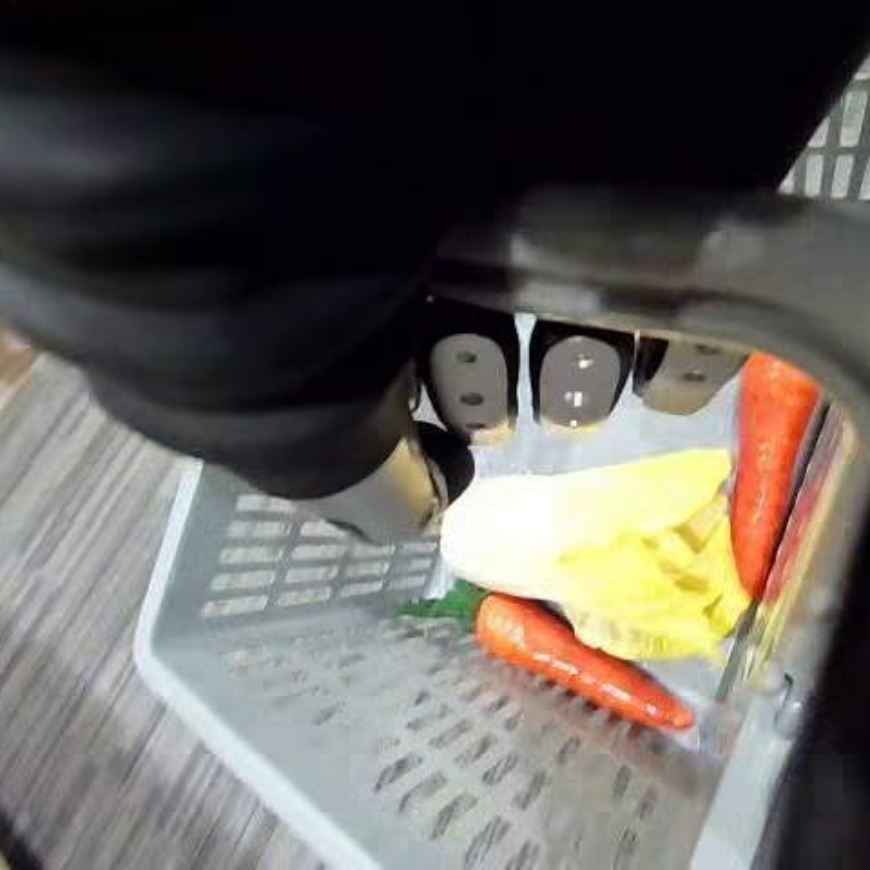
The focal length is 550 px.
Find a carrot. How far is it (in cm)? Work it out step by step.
Location: (521, 633)
Edge pixels: (479, 613), (691, 712)
Size in pixels = √((691 - 479)² + (712 - 613)²) = 234 px
True size ≈ 12.9 cm
Distance from the camera = focal length · true size / size in pixels = 550 · 12.9 / 234 = 30.3 cm
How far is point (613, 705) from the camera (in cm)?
30.0
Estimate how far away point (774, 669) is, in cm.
10.2
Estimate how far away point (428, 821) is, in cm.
20.3
